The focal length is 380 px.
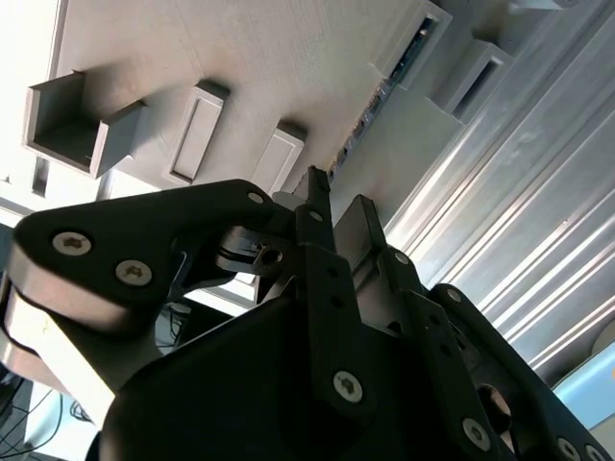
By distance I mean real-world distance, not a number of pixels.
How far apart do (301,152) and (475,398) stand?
0.168 metres

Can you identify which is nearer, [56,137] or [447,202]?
[56,137]

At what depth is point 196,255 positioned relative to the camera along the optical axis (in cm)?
10.1

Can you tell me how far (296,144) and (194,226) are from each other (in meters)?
0.124

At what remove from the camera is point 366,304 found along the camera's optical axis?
12.3 cm

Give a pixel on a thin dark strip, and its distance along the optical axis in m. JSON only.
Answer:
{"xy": [384, 91], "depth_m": 0.192}

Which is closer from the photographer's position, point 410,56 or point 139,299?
point 139,299

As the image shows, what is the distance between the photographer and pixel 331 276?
0.306 feet

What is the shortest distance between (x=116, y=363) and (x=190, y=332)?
1.046 metres

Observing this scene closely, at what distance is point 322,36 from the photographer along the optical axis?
0.621 ft

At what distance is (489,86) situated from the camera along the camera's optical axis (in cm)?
17.8

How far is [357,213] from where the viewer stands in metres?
0.155

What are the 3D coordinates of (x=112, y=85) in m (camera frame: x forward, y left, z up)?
(0.206, 0.105, 0.077)

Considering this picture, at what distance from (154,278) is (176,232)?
1.7 cm

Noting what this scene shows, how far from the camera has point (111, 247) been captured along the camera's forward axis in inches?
2.97

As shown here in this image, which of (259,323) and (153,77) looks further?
(153,77)

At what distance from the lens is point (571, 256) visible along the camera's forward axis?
0.849ft

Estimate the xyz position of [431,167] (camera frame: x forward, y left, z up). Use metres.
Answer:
(0.229, -0.076, 0.036)
